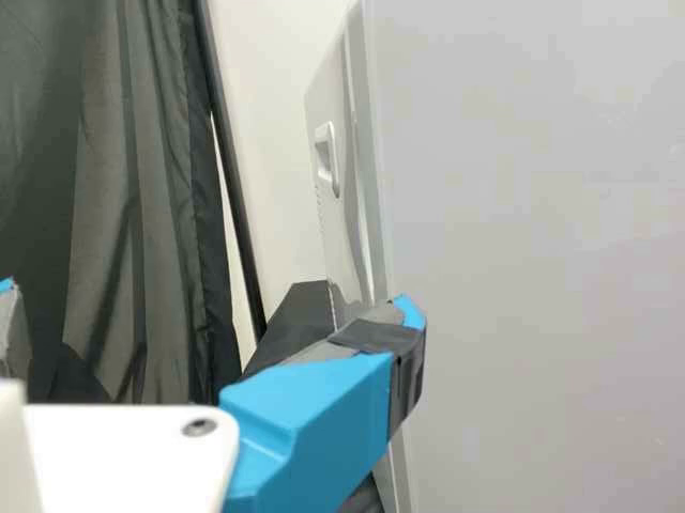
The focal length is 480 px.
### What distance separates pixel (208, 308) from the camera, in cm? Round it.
I'd say 131 cm.

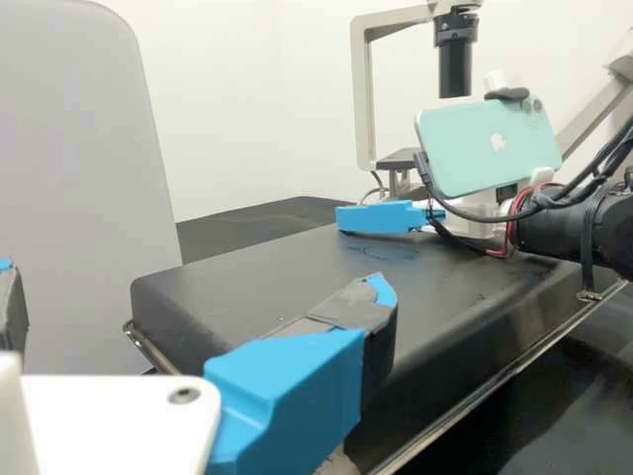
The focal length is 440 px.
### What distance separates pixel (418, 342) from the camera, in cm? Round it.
I'd say 24 cm.

